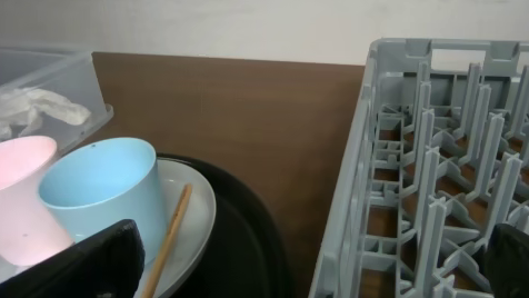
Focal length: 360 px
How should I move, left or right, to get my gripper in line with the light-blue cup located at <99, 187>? left
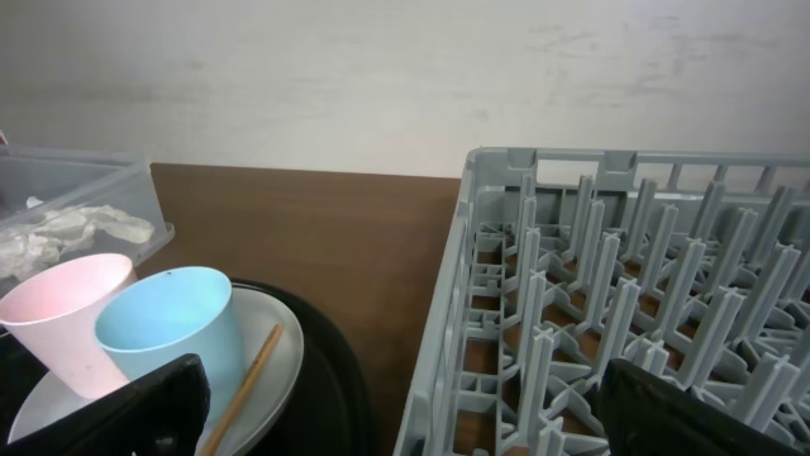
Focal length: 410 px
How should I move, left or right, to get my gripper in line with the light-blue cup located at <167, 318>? left
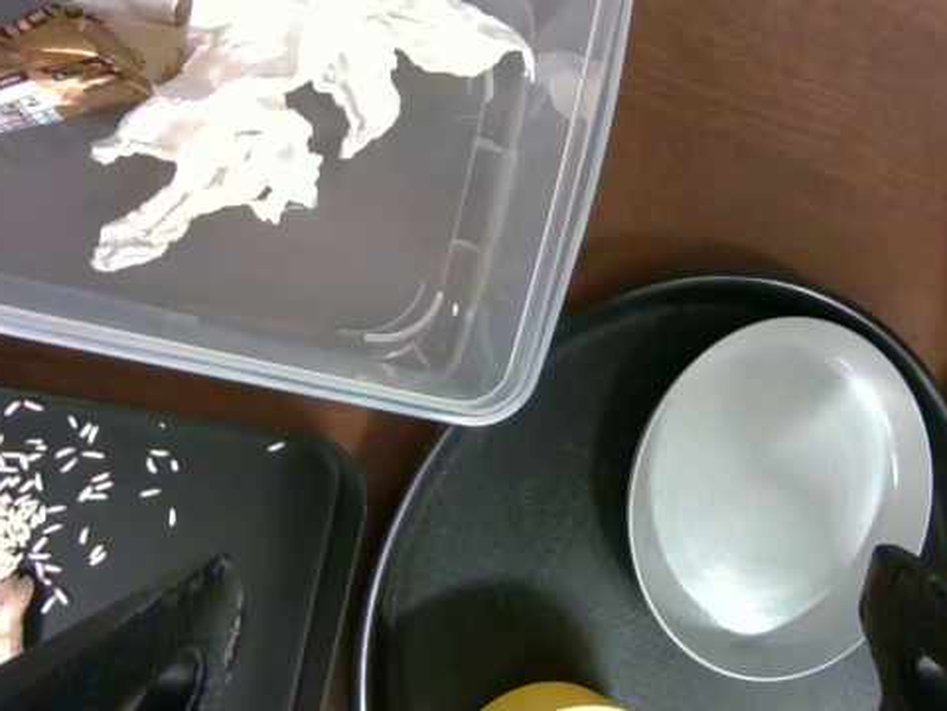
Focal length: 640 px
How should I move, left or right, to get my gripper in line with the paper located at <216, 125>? left
